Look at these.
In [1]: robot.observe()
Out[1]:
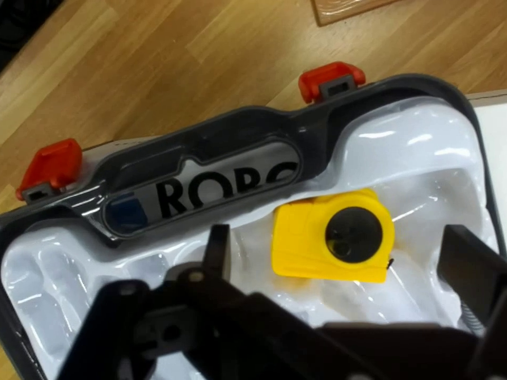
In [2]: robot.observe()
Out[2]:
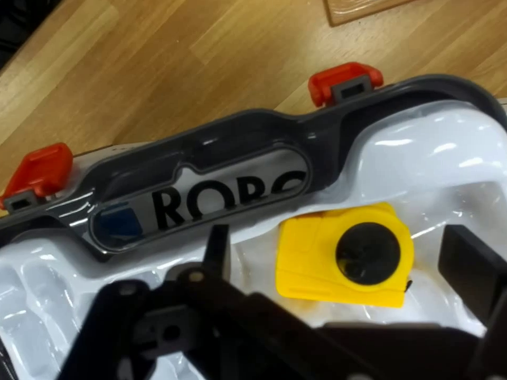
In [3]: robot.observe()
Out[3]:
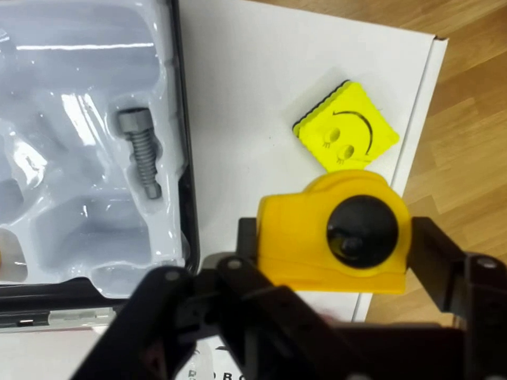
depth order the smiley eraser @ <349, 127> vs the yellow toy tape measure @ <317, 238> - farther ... the smiley eraser
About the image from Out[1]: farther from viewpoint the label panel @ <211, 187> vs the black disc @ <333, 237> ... the label panel
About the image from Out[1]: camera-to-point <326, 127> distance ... 19 centimeters
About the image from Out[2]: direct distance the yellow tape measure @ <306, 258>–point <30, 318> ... 15 centimeters
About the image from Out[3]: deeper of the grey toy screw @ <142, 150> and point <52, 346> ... point <52, 346>
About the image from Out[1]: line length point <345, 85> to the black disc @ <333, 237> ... 8 centimeters
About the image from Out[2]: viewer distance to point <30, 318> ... 21 centimeters
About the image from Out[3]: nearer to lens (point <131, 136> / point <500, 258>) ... point <131, 136>
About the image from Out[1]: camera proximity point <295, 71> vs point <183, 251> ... point <183, 251>
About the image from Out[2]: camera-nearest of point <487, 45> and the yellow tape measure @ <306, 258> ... the yellow tape measure @ <306, 258>
